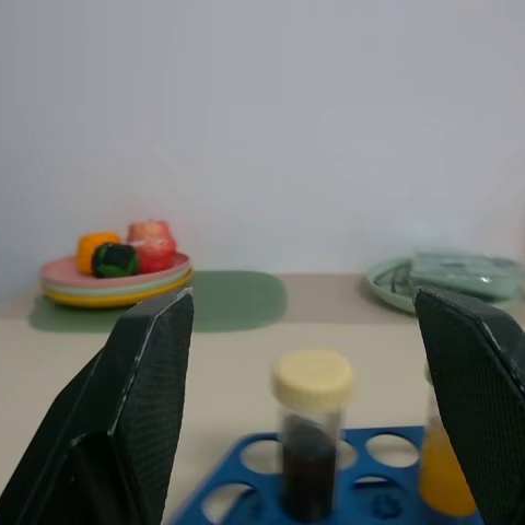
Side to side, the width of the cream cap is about 3.5 centimetres.
